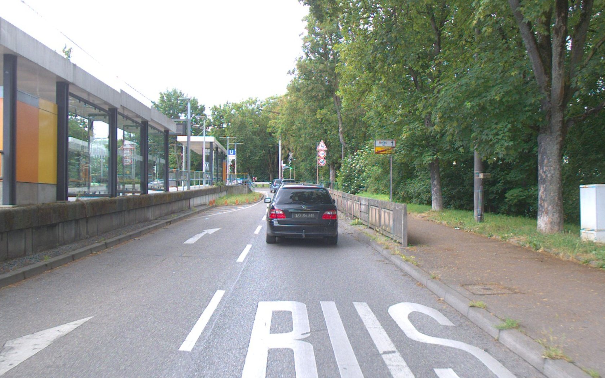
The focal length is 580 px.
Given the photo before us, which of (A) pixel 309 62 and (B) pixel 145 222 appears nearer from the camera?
(B) pixel 145 222

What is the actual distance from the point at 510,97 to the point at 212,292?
7555mm

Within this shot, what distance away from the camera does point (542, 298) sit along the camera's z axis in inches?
282

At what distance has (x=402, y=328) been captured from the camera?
6.28m

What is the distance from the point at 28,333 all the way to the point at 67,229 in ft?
20.9

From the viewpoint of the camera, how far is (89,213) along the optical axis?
1296 cm

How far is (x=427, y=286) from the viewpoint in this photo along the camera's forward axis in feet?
29.0

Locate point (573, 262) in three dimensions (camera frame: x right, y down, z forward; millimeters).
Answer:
(4603, 1194, 9904)

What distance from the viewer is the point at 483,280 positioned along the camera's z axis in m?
8.66

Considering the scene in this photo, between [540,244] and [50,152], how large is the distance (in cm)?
993

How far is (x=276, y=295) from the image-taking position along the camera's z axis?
8.10 m

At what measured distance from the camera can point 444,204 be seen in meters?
22.7

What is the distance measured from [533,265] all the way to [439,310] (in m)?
3.34

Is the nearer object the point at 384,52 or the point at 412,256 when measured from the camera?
the point at 412,256

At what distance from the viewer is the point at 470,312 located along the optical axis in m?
6.98

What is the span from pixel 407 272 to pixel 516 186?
1528 cm

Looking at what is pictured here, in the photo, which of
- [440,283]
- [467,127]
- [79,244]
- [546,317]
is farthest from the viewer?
[467,127]

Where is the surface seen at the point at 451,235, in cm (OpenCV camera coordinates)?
(383, 114, 1506)

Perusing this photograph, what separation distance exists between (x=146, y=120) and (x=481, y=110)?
10.4 m

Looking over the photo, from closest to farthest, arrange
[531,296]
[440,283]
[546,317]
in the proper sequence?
[546,317]
[531,296]
[440,283]

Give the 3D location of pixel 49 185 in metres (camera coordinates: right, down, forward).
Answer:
(-4.97, -0.06, 11.52)

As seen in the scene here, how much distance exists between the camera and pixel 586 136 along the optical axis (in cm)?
1644

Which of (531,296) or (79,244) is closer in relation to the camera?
(531,296)
